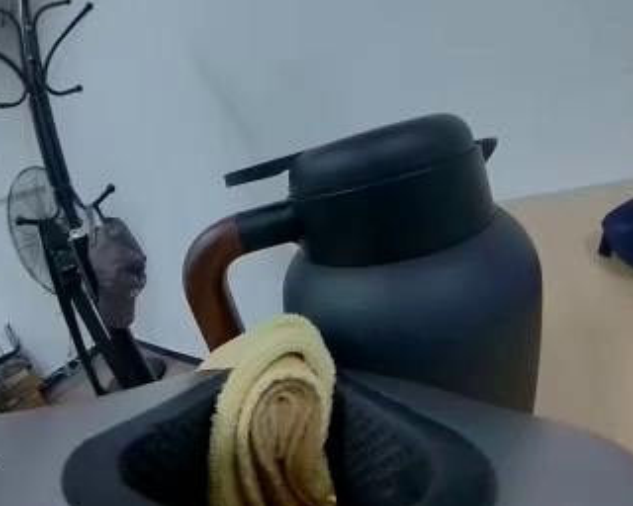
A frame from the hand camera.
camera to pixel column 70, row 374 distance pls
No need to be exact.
204 cm
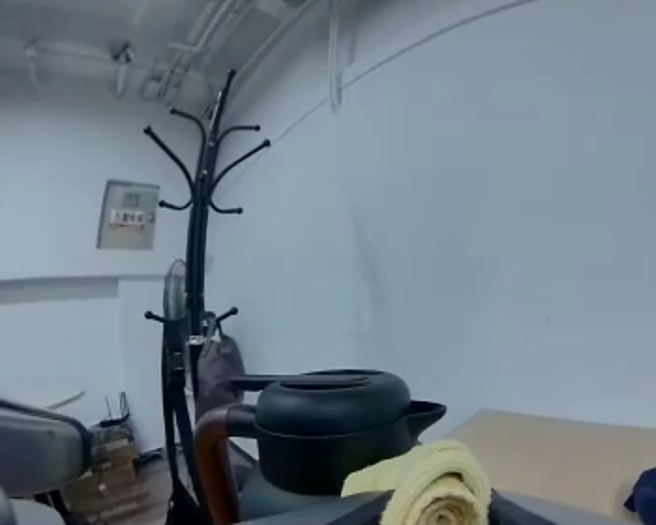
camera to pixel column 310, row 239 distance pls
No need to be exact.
147 cm
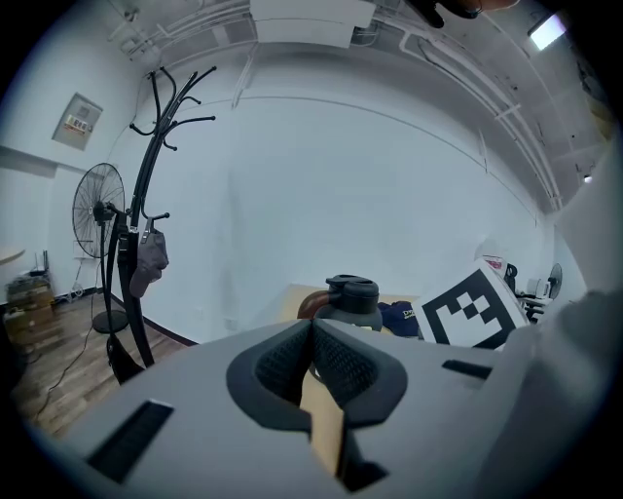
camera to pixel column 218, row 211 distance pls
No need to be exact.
93 cm
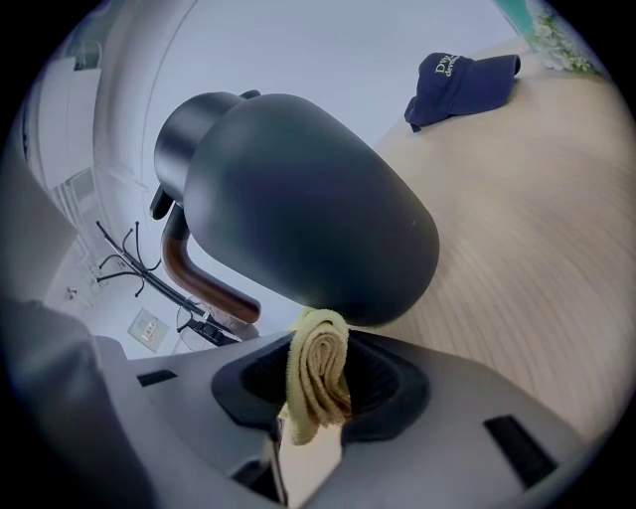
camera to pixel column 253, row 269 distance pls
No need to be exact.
8 cm
